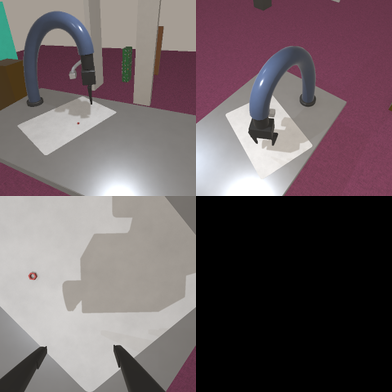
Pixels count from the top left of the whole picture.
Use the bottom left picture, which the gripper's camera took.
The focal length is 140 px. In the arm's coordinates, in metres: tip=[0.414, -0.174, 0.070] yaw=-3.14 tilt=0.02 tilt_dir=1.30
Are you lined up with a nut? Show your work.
Nut: pixel (30, 277)
Where the gripper would land: (84, 319)
Error right in the picture ≈ -0.073 m
Error up in the picture ≈ 0.064 m
Picture right, in the arm's axes = (cos(yaw), sin(yaw)) = (cos(-3.14), sin(-3.14)) = (-1.000, -0.002)
Picture up, in the arm's axes = (-sin(yaw), cos(yaw)) = (0.002, -1.000)
Move = error right × picture right + error up × picture up = -0.073 × (-1.000, -0.002) + 0.064 × (0.002, -1.000) = (0.073, -0.064) m
New position = tip + move = (0.414, -0.174) + (0.073, -0.064) = (0.487, -0.238) m
Length of the move = √(0.073² + (-0.064)²) = 0.097 m
Lined up (within 0.02 m)? 0.097 ≥ 0.02, so no
